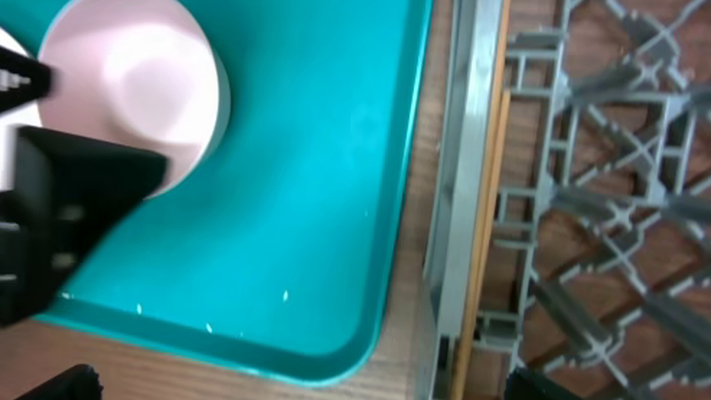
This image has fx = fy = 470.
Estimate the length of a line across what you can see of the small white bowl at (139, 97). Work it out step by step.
Physical size ≈ 11.9 cm
Edge pixels: (52, 26), (222, 134)
Apparent size = sqrt((222 - 52)^2 + (134 - 26)^2) = 201 px
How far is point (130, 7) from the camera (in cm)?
28.1
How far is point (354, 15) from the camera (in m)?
0.27
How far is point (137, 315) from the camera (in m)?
0.34
